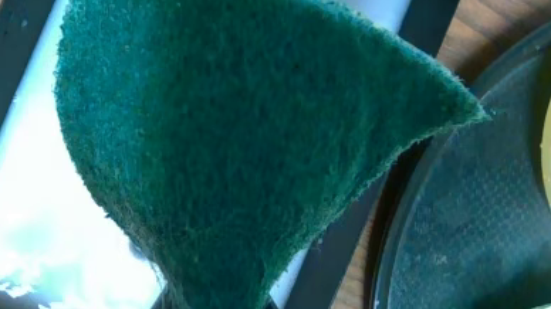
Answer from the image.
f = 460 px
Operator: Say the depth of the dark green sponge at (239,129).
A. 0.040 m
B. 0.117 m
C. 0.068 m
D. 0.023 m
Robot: C.
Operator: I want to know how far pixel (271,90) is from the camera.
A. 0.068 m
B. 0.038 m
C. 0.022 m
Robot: A.
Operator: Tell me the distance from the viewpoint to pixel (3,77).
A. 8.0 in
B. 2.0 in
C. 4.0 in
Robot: A.
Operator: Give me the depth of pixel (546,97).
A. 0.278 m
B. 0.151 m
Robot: A.
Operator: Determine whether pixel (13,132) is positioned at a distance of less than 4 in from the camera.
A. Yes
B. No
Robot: B.
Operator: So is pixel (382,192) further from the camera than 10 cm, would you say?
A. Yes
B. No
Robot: A.
